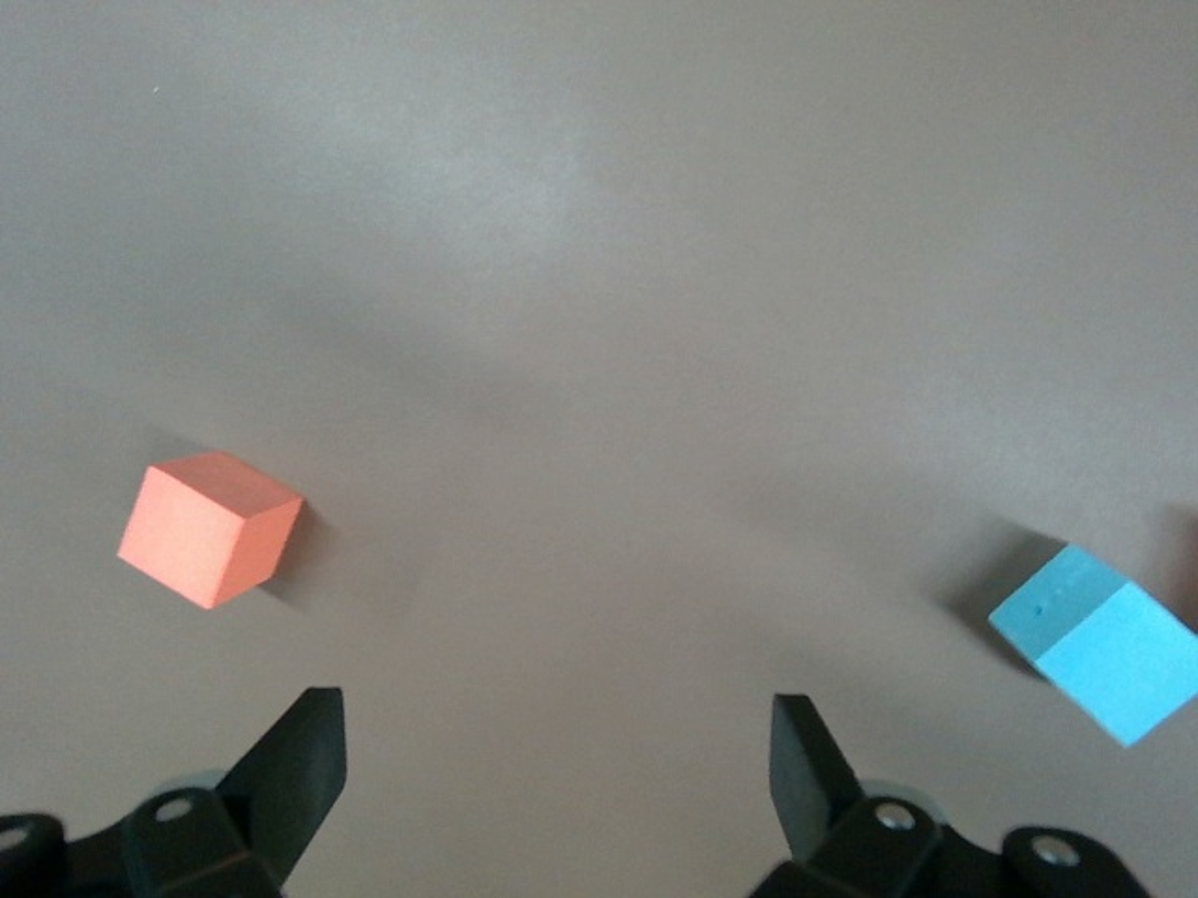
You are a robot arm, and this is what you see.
If the arm reached for the image centre instead of the orange block at (206, 530), which way would it need to shift to reach the orange block at (206, 530), left or right? Answer in JSON. Answer: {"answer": "left"}
Which way, left or right, would the loose light blue block at (1101, 642) travel in the picture if someone kicked it straight away from the orange block at (206, 530)? Answer in JSON. Answer: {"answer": "right"}
If the camera turned toward the loose light blue block at (1101, 642) and badly overshot, from which edge of the view would the loose light blue block at (1101, 642) leave, left or right? Answer in JSON. Answer: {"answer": "left"}
